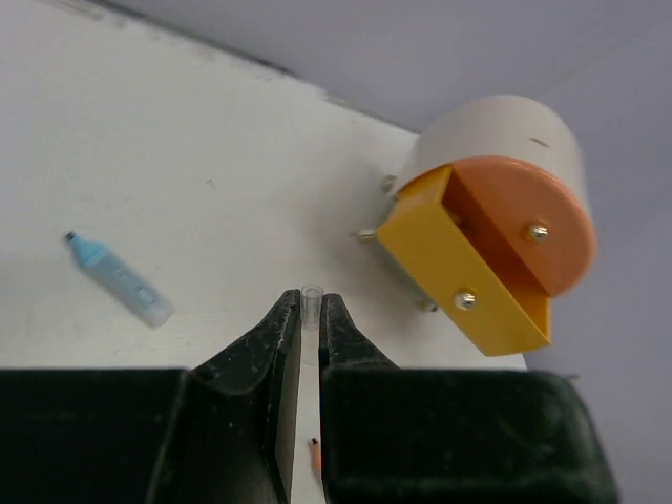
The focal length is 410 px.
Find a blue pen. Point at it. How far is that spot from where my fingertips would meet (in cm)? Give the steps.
Where the fingertips would meet: pixel (313, 302), depth ≈ 14.9 cm
Blue pen: pixel (95, 257), depth ≈ 33.0 cm
Ahead = object depth − fingertip depth = 33.0 − 14.9 = 18.1 cm
Right of the fingertips ≈ -18.2 cm
Down from the fingertips ≈ -1.5 cm
Straight-line distance = √(ahead² + right² + down²) = √(18.1² + (-18.2)² + (-1.5)²) = 25.7 cm
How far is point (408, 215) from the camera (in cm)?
40.3
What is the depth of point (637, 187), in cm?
69.4
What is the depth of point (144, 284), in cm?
34.8
